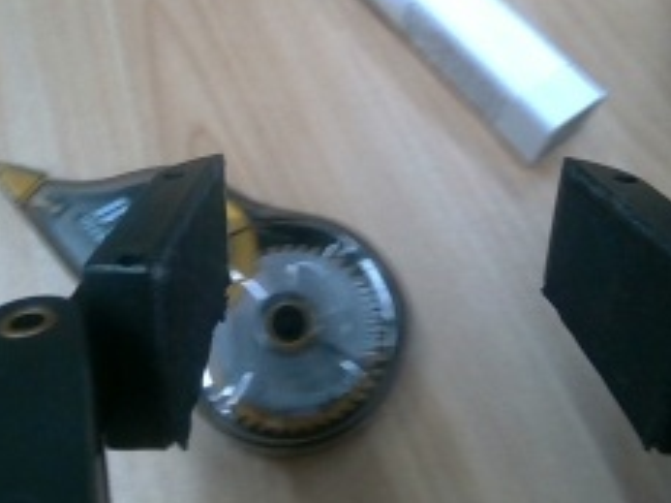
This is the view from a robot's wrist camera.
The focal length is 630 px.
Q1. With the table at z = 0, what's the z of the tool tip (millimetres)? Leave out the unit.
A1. 40

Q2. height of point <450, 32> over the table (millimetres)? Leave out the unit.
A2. 18

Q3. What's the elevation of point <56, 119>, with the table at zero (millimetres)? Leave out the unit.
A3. 0

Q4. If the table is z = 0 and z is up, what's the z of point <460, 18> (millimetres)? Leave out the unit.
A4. 20

